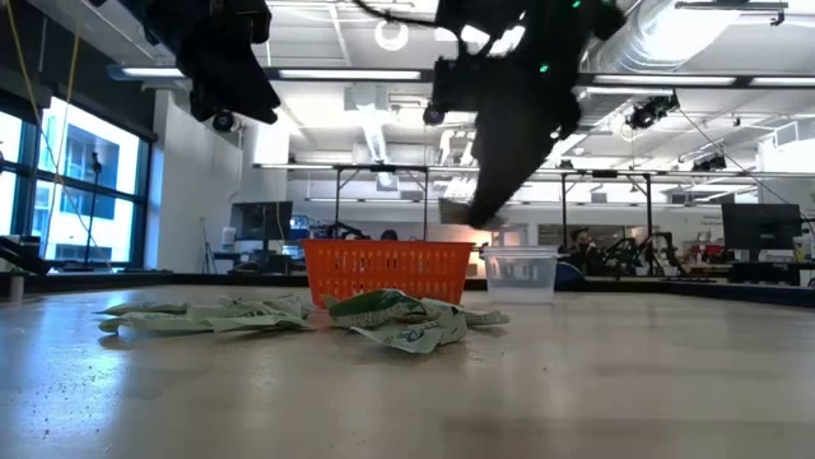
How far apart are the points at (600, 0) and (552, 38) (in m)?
0.054
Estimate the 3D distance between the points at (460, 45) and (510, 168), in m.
0.105
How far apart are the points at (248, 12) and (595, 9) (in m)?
0.331
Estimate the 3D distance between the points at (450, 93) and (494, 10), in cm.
7.6
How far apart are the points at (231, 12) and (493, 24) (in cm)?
23.7
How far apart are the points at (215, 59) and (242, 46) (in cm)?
3.3
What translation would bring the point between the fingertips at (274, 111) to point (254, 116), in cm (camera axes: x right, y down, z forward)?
-2.4, 0.2, 1.1
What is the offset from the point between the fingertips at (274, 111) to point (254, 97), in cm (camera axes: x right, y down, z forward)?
-2.7, -1.9, 1.7
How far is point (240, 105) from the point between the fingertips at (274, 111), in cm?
4.0
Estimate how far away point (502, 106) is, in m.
0.274
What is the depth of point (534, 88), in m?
0.269
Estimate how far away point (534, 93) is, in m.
0.269
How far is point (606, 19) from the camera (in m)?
0.350
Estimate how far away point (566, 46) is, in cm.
33.4
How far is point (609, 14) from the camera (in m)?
0.344
